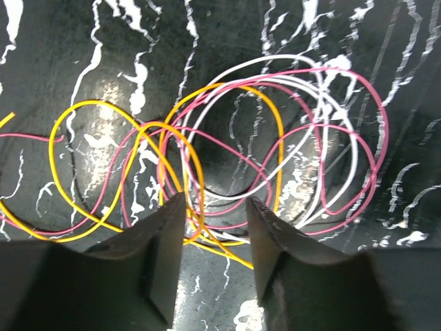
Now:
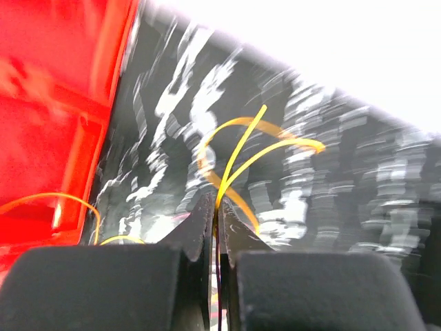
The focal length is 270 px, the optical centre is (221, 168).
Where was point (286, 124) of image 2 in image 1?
out of view
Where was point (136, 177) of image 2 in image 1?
out of view
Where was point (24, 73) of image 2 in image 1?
out of view
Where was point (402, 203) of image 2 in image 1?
out of view
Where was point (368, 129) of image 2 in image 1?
out of view
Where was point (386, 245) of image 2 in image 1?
out of view
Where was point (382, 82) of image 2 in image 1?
out of view
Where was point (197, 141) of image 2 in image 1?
out of view
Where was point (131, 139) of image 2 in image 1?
out of view
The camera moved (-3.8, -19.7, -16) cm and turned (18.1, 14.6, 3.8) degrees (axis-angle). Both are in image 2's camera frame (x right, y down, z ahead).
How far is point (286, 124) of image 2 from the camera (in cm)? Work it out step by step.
In image 1: out of view, so can't triangulate
Depth ≈ 35.3 cm
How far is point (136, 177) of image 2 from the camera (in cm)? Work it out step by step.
In image 1: out of view, so can't triangulate
Depth ≈ 28.7 cm
